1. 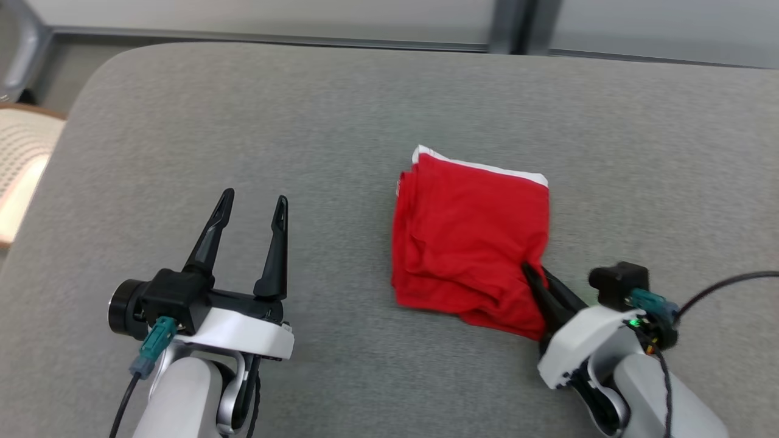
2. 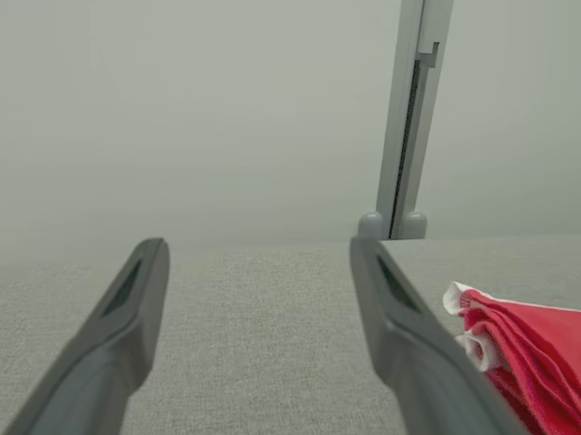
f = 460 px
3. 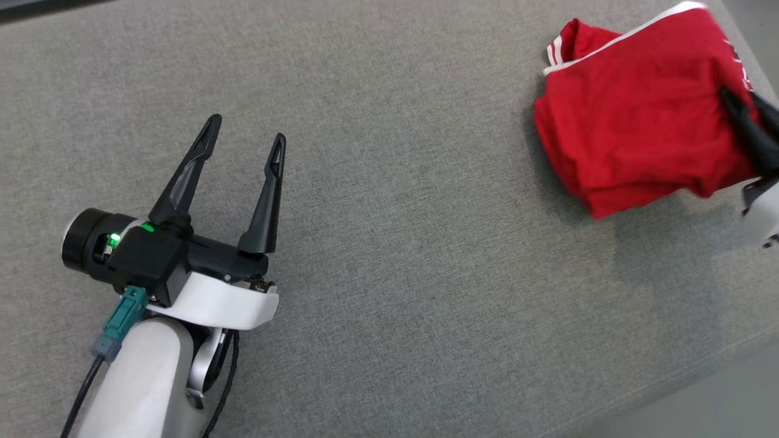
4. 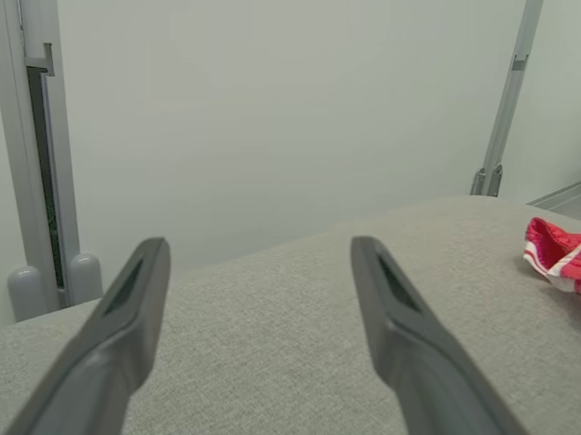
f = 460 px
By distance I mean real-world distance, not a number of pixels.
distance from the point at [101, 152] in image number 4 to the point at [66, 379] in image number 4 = 55.7 cm.
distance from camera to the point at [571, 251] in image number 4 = 35.5 cm.
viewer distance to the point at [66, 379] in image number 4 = 6.3 cm.
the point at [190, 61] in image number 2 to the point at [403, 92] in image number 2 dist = 31.2 cm.
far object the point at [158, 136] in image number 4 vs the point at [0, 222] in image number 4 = The point at [158, 136] in image number 4.
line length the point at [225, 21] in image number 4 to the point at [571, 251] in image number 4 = 48.7 cm.
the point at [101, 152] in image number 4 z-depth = 56.8 cm.
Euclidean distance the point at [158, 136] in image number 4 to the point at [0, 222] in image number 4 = 21.9 cm.
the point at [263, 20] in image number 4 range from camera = 64.1 cm.
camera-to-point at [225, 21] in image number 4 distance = 60.7 cm.
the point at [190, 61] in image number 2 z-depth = 62.9 cm.
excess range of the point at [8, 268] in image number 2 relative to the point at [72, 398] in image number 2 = 33.2 cm.
